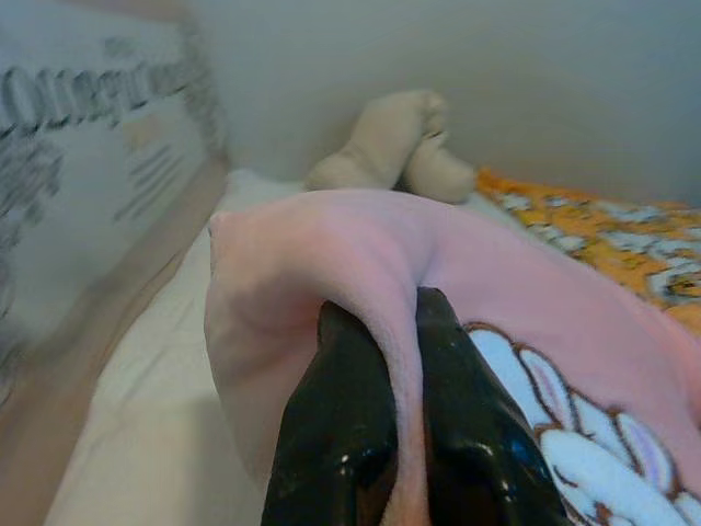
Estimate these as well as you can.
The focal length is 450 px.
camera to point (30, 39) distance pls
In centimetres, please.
Approximately 44.1 centimetres
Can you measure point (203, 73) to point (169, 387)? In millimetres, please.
Approximately 866 millimetres
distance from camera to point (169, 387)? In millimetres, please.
Approximately 495 millimetres
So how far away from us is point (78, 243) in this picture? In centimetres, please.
Approximately 48.7 centimetres
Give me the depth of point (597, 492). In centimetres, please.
Approximately 8.9 centimetres
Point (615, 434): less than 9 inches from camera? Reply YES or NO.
YES
